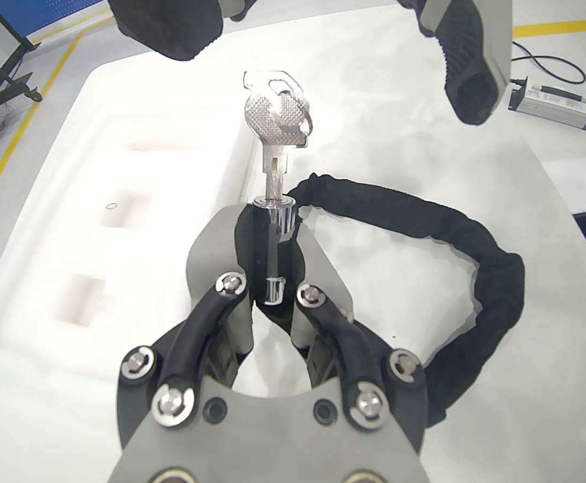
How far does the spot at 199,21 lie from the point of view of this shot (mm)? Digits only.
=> 107
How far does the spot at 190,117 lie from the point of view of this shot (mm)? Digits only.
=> 277
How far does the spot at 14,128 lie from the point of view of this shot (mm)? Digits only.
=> 1549
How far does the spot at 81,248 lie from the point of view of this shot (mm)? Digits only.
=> 223
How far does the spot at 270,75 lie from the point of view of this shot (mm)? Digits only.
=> 88
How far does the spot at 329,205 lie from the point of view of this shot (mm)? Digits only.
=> 241
